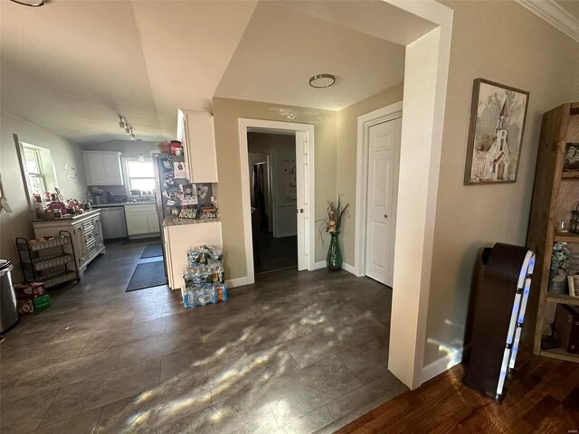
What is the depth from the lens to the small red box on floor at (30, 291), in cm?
260.4
